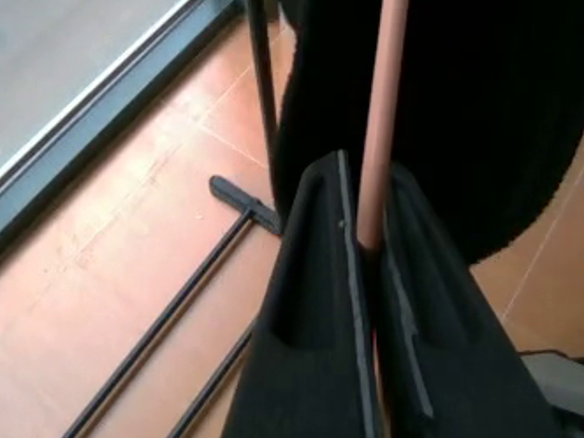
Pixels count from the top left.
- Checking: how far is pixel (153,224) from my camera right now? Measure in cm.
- 130.2 centimetres
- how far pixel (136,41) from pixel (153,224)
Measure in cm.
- 49.8 centimetres
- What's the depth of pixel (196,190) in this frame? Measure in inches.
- 52.5 inches
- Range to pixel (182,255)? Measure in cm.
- 126.9 centimetres
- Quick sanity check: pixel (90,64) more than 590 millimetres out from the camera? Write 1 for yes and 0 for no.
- 1
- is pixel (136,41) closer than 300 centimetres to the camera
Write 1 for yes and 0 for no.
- 1
